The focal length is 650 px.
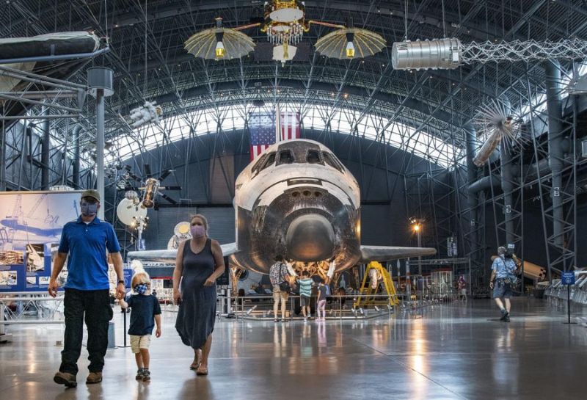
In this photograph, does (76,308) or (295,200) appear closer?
(76,308)

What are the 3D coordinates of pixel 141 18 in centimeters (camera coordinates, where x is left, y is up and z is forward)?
(651, 779, 2784)

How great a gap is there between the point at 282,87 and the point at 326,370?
36315 millimetres

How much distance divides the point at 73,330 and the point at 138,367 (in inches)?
20.9

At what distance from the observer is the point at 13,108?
9.53 metres

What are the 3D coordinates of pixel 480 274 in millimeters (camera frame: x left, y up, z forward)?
(-10498, -4166, 36438)

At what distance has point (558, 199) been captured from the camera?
26422 millimetres

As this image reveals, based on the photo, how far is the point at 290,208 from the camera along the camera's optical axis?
10.9 meters

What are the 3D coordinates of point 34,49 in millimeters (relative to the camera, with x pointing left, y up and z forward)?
(2634, 1532, 6602)

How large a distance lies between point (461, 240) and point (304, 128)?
12758mm

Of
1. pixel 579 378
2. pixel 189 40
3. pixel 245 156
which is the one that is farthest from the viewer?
pixel 245 156

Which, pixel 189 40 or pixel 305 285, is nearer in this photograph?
pixel 305 285

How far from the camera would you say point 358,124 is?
142 ft

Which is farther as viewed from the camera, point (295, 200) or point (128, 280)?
point (128, 280)

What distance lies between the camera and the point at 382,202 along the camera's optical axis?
43.6 metres

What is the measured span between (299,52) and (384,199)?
25108 mm

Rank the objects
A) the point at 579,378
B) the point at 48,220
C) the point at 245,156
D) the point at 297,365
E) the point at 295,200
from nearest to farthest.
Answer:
the point at 579,378, the point at 297,365, the point at 48,220, the point at 295,200, the point at 245,156

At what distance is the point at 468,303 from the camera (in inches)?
875

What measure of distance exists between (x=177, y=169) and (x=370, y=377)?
40.2 meters

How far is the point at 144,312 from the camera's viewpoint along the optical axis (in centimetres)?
497

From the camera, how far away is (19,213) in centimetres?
793

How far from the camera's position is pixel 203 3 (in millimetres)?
28344

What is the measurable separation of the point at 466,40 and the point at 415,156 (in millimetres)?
15543
